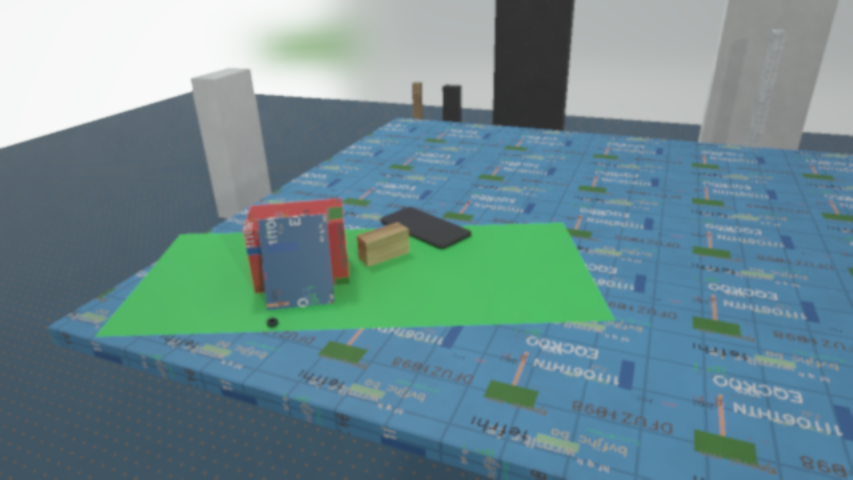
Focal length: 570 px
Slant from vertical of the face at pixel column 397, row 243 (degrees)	0°
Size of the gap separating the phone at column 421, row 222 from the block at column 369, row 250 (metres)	0.032m
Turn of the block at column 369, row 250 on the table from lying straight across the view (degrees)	35°
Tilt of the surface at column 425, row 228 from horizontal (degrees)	0°
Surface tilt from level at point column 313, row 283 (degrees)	65°
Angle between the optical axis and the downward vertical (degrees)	63°
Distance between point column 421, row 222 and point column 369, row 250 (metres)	0.150m
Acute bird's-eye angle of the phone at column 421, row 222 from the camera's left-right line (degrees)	46°
